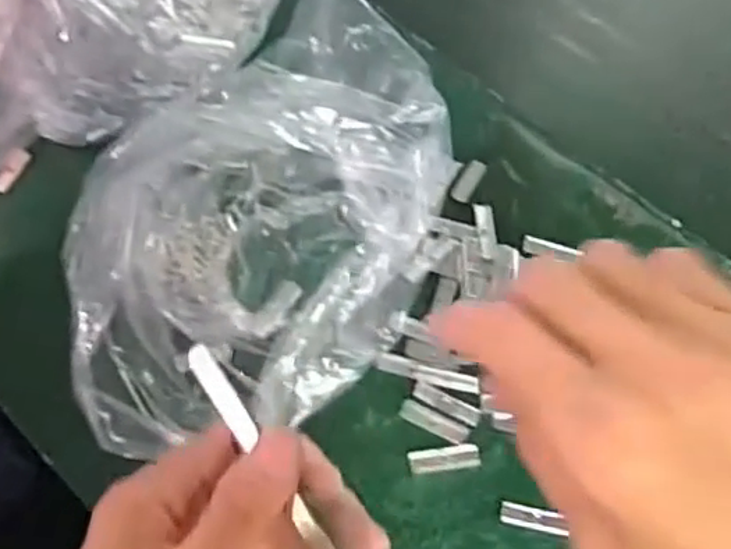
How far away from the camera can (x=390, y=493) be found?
1.150 feet

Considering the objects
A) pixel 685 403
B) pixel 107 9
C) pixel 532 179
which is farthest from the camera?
pixel 532 179

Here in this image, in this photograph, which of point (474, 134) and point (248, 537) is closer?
point (248, 537)

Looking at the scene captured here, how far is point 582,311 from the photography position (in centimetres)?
21.6

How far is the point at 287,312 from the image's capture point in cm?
38.2

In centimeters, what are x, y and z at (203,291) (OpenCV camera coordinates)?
(-7.6, 0.8, 37.9)

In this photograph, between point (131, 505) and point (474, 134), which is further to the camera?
point (474, 134)

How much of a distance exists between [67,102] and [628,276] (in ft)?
0.947

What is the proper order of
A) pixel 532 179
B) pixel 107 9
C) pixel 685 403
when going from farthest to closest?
pixel 532 179 > pixel 107 9 > pixel 685 403

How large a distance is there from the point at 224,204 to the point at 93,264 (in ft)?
0.233

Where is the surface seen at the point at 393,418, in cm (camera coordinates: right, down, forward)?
(1.2, 6.4, 36.5)

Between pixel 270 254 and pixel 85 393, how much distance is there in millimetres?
103

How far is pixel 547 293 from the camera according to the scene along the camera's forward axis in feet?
0.742

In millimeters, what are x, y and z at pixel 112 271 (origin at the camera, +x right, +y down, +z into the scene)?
(-115, -2, 365)

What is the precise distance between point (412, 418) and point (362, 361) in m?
0.034

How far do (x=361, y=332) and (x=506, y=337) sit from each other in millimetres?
149

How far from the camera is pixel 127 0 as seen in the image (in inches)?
13.45

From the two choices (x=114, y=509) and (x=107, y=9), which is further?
(x=107, y=9)

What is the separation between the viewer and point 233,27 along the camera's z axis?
352 mm

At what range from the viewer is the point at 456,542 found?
0.347 m

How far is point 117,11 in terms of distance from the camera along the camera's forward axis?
1.112 feet

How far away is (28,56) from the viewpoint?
37.1cm

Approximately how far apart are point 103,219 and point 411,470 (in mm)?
177
